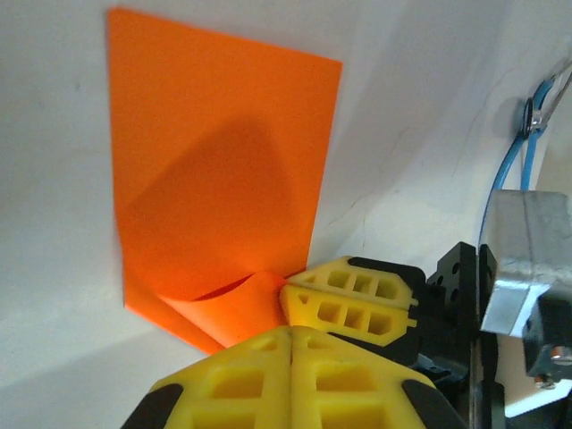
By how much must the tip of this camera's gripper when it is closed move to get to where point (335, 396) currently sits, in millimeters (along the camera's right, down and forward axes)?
(7, -4, -34)

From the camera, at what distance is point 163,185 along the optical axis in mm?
129

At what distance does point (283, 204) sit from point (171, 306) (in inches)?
2.74

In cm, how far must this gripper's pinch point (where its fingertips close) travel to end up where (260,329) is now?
8.6

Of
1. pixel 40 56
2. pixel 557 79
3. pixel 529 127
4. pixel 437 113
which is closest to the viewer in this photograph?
pixel 40 56

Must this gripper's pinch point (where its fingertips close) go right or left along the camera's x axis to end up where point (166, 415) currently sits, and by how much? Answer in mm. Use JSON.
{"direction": "left", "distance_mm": 20}

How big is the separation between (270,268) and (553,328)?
117 mm

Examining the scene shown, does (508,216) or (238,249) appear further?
(238,249)

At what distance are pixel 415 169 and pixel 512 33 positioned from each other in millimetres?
182

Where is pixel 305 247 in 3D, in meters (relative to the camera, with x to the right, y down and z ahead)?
(0.010, 0.018, 0.195)

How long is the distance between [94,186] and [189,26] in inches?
2.48

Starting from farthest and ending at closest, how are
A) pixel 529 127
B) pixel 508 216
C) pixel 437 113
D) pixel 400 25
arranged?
1. pixel 529 127
2. pixel 437 113
3. pixel 400 25
4. pixel 508 216

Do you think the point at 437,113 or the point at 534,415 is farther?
the point at 437,113

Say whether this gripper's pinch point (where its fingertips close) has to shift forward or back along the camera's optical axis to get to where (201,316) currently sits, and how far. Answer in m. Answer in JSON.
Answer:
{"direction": "forward", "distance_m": 0.061}

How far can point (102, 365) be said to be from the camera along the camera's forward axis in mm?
131

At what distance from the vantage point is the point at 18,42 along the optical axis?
9.2 centimetres

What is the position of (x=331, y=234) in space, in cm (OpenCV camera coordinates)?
(2.6, 1.2, 20.8)

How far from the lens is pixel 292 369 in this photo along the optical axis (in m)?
0.068

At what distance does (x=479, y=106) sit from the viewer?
30.8cm

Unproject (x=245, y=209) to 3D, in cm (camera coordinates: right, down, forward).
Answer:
(-1.9, -0.2, 15.9)

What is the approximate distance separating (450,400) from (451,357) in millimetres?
20

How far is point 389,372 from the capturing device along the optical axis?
6.6 centimetres

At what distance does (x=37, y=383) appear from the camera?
117 mm

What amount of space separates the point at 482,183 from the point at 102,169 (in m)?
0.364

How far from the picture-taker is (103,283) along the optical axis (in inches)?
4.87

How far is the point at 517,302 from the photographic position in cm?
10.8

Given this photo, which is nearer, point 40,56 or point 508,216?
point 40,56
